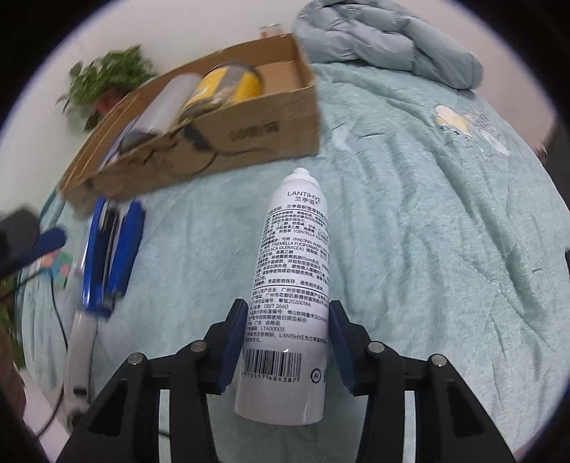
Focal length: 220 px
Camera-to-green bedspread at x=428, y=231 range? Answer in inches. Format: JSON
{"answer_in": 5.8}
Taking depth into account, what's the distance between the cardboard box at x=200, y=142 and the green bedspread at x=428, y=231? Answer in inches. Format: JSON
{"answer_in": 8.5}
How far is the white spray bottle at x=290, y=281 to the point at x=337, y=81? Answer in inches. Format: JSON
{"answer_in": 13.0}
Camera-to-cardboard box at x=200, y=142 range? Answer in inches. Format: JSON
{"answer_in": 7.1}
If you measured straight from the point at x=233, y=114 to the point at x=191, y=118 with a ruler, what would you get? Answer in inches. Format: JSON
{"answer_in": 1.7}
